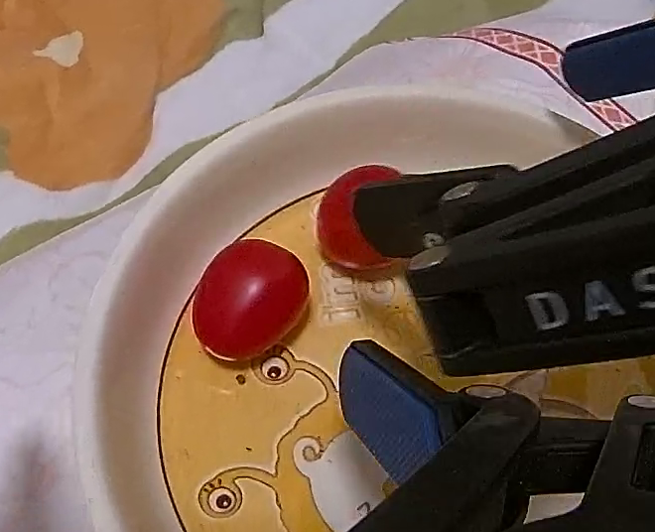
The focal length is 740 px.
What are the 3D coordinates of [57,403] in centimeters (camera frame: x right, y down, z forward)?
(-7.9, 4.2, 20.8)

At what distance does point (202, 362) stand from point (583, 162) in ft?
0.438

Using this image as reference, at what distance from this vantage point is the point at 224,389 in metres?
0.212

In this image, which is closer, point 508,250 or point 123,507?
point 508,250

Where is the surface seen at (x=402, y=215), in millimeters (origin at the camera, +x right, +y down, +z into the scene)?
(16, -10, 158)

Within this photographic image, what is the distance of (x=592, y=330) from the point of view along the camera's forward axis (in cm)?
9.8

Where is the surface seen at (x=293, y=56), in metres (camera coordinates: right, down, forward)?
(-0.024, -0.162, 0.560)

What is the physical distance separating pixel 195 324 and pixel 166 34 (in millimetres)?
405

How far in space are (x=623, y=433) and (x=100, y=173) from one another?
0.450 metres

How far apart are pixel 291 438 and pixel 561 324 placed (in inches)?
4.77

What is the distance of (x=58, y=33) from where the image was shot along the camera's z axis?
0.538m

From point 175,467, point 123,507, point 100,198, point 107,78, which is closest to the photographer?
point 123,507

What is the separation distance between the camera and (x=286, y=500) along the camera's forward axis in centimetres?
19.7

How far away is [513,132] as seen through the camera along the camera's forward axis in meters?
0.246

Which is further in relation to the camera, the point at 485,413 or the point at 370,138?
the point at 370,138

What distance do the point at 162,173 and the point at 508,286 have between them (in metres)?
0.421

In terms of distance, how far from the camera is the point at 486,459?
9.1 cm

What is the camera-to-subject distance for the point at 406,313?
0.231 metres

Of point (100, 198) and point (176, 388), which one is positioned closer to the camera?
point (176, 388)

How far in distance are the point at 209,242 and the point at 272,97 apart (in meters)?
0.341

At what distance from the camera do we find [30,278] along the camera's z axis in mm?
247

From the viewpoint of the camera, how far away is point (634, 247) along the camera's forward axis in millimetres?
89

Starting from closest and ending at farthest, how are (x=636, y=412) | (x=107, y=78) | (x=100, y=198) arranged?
1. (x=636, y=412)
2. (x=100, y=198)
3. (x=107, y=78)
